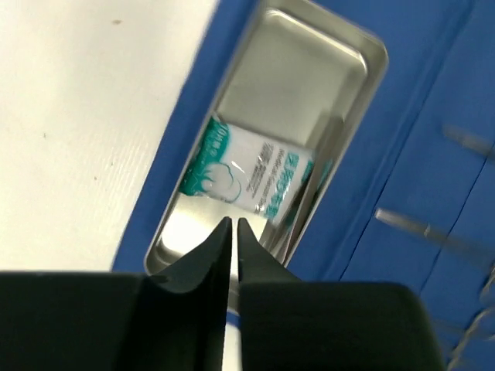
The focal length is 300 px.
<question>distance left right from fingers to the small white-green packet?</question>
<answer>Right: 1.0 cm.</answer>
<question>What's the camera's distance to the small white-green packet?
A. 19.5 cm
B. 28.7 cm
C. 42.1 cm</question>
<answer>A</answer>
